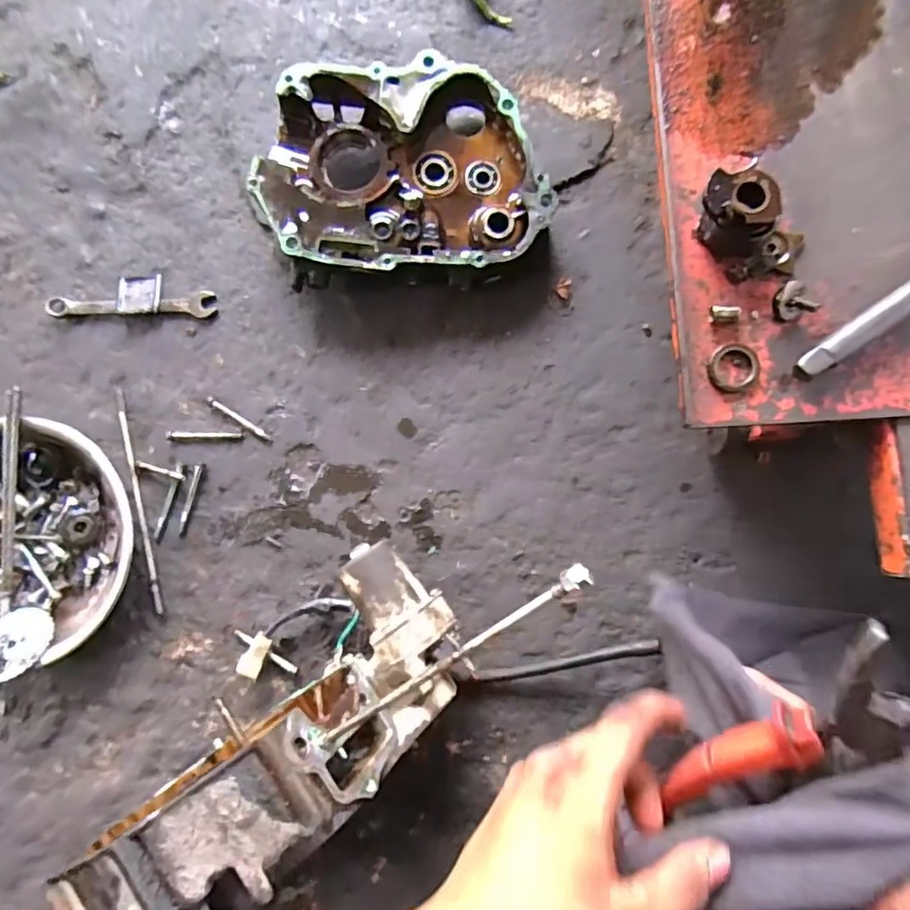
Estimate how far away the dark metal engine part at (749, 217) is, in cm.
31.5
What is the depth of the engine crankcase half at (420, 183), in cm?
50.0
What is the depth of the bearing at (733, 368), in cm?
32.3
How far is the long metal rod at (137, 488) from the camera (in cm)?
51.8
